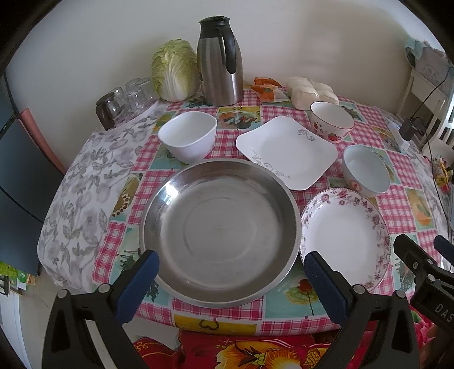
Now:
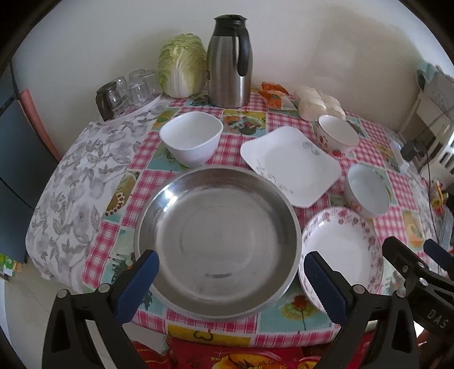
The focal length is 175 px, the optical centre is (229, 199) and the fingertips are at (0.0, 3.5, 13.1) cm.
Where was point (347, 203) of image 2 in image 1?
[347, 184]
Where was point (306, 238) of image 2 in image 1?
[306, 220]
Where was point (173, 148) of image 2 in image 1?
[170, 147]
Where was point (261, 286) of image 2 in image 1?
[263, 271]
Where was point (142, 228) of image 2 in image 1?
[146, 224]
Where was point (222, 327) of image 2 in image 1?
[227, 315]
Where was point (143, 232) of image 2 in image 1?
[147, 228]
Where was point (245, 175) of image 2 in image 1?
[241, 165]
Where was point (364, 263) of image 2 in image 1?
[370, 244]
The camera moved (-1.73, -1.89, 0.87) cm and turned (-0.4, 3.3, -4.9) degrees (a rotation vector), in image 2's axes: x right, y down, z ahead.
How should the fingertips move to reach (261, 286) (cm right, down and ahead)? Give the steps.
Same point in image 1: (263, 271)
Lens distortion: large, but it mostly cancels out here
With the camera's turn undone = (263, 271) rotated by (0.4, -3.3, 4.9) degrees = (246, 271)
Shift in x = 246 − 261 = -15 px
Pixels from centre = 246 − 229 = 17 px
Depth = (focal length × move right − pixels from centre × move ahead) ÷ shift = (175 × (-1.73) − 17 × 0.87) ÷ (-15) = (-302.75 − 14.79) ÷ (-15) = -317.54 ÷ (-15) = 21.2 cm
Right of the camera ≈ 4.2 cm
Down from the camera ≈ 11.7 cm
Offset = (right, down, depth) − fingertips = (4.2, 11.7, 21.2) − (0.0, 3.5, 13.1) = (4.2, 8.2, 8.1) cm
If I closed now, would that point be between the fingertips? no
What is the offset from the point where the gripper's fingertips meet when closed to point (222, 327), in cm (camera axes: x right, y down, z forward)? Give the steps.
Same point in image 1: (227, 315)
Lens distortion: large, but it mostly cancels out here
With the camera's turn undone = (227, 315) rotated by (0.4, -3.3, 4.9) degrees = (207, 313)
Shift in x = 207 − 222 = -15 px
Pixels from centre = 207 − 229 = -22 px
Depth = (focal length × move right − pixels from centre × move ahead) ÷ shift = (175 × (-1.73) − (-22) × 0.87) ÷ (-15) = (-302.75 − (-19.14)) ÷ (-15) = -283.61 ÷ (-15) = 18.9 cm
Right of the camera ≈ -0.9 cm
Down from the camera ≈ 17.2 cm
Offset = (right, down, depth) − fingertips = (-0.9, 17.2, 18.9) − (0.0, 3.5, 13.1) = (-0.9, 13.7, 5.8) cm
If I closed now, would that point be between the fingertips? no
